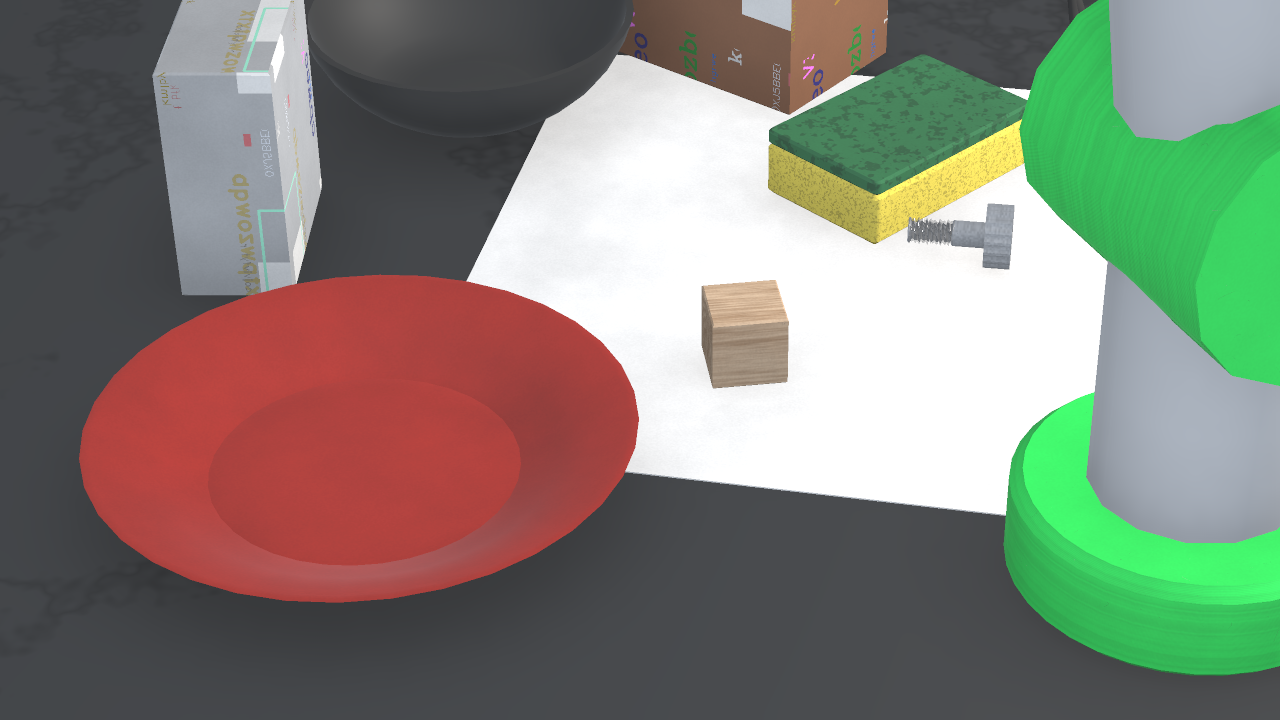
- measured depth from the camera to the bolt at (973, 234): 97.9cm
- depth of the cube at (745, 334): 91.3cm
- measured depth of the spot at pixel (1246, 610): 77.7cm
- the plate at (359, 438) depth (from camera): 89.7cm
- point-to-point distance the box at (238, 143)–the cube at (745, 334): 19.4cm
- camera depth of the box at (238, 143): 94.2cm
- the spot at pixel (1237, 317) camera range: 72.1cm
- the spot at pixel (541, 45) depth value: 112.1cm
